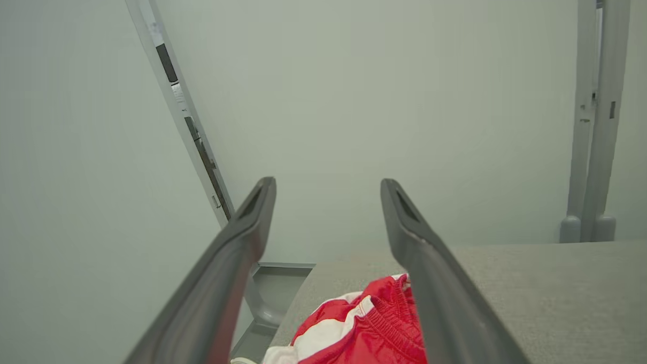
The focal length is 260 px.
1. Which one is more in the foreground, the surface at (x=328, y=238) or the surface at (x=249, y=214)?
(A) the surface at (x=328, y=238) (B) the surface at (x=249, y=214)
(B) the surface at (x=249, y=214)
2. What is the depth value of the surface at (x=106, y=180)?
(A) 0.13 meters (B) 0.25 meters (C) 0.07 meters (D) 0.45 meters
(D) 0.45 meters
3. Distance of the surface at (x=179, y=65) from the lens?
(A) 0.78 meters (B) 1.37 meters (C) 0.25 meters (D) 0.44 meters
(A) 0.78 meters
